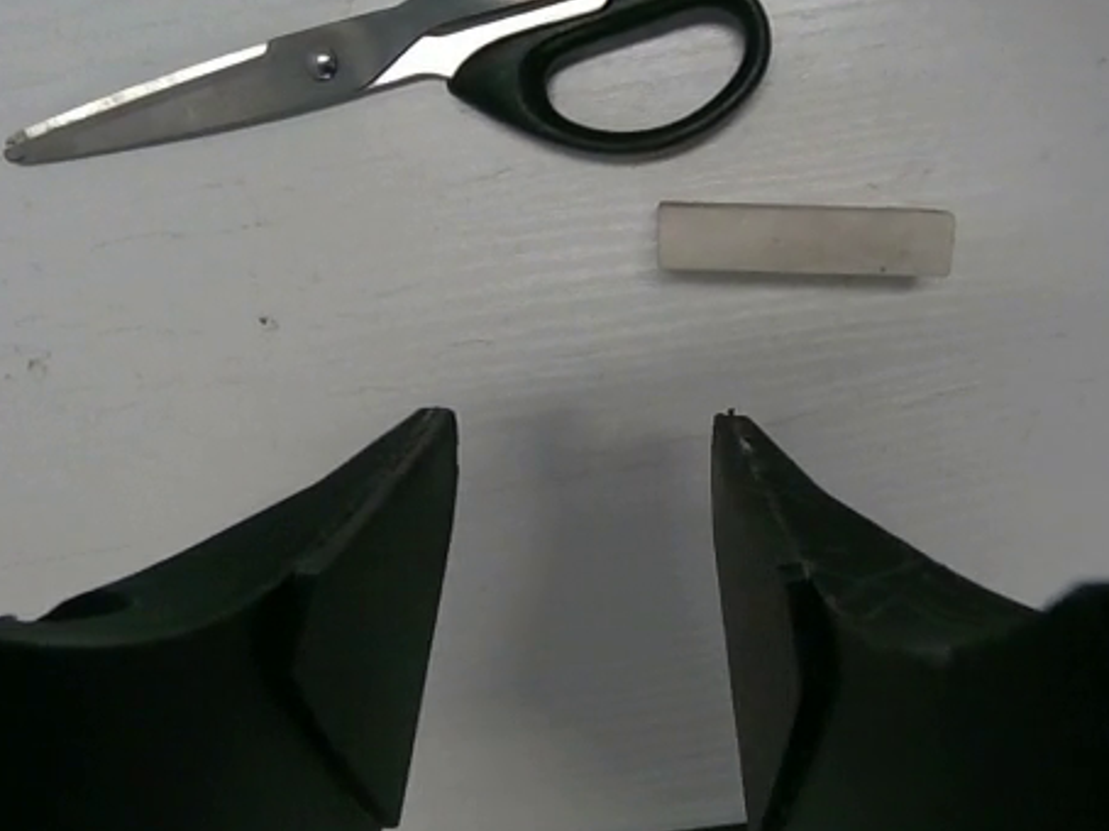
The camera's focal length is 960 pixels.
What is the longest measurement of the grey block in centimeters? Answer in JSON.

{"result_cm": 5.4}

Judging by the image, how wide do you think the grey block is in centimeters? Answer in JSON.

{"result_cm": 1.2}

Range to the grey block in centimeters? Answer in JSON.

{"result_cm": 17.6}

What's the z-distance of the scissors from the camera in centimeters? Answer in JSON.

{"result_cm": 18.5}

